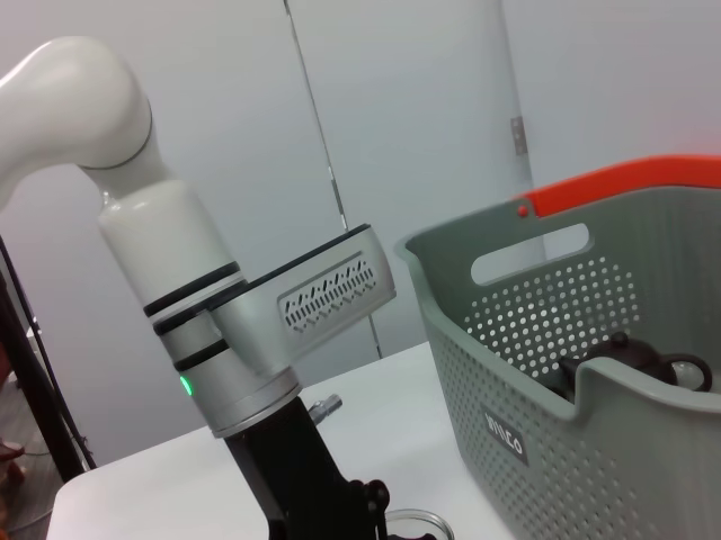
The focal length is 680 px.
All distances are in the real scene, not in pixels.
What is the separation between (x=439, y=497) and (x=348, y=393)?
224 mm

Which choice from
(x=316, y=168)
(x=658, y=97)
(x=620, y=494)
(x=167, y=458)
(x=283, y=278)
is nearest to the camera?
(x=620, y=494)

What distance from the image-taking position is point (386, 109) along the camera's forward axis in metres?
0.826

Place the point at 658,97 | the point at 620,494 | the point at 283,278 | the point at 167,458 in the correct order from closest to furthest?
the point at 620,494 < the point at 283,278 < the point at 658,97 < the point at 167,458

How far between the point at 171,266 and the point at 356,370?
44.3 centimetres

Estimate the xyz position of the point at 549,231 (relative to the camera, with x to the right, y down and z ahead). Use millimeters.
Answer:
(156, -37, 588)

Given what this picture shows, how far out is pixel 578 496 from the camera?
343mm

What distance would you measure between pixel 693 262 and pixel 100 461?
731 millimetres

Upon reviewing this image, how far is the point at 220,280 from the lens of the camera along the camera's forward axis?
0.378 metres

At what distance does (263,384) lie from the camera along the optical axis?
373mm

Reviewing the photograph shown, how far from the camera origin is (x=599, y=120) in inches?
27.23

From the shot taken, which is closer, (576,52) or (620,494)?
(620,494)

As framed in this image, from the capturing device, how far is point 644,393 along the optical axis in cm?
25.0

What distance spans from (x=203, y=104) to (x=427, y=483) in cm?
49.5

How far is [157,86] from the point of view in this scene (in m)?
0.777

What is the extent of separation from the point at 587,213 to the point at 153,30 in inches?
19.96

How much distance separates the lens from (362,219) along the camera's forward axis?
33.71 inches

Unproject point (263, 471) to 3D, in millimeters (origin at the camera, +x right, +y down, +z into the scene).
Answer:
(-57, 108, 374)

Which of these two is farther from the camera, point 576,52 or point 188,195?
point 576,52

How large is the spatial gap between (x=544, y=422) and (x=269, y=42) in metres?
0.588

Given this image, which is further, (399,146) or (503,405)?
(399,146)

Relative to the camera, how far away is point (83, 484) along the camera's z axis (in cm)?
70.0

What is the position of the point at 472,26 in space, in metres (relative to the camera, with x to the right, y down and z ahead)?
(0.125, -0.295, 0.815)
